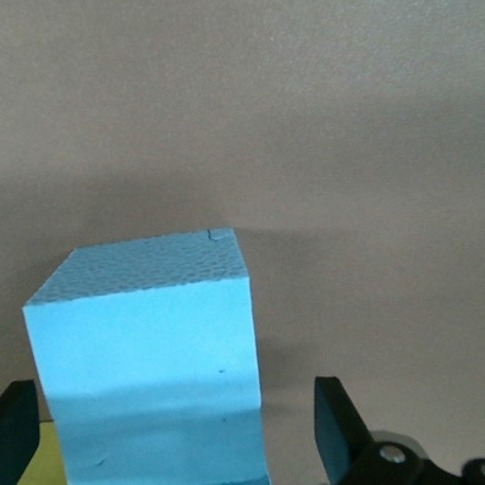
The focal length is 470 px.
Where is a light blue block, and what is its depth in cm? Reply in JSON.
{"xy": [147, 368], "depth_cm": 12.3}
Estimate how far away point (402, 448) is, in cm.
10.4
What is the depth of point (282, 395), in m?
0.193
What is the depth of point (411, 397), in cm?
19.6
